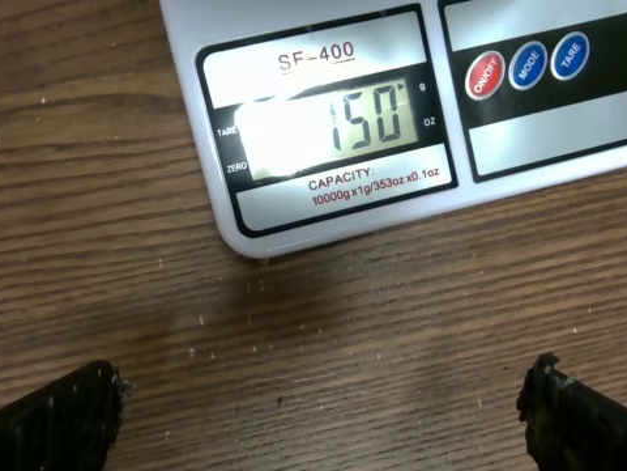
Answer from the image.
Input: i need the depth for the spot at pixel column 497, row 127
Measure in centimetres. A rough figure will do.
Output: 13
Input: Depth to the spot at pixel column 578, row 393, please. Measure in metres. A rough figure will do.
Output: 0.08
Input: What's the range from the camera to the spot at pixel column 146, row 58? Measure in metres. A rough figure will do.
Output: 0.14
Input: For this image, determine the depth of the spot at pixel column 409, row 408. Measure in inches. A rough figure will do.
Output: 6
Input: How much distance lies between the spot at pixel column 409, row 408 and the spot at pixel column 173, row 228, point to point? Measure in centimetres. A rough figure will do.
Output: 10
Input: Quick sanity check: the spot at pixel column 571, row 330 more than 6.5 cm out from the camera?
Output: yes
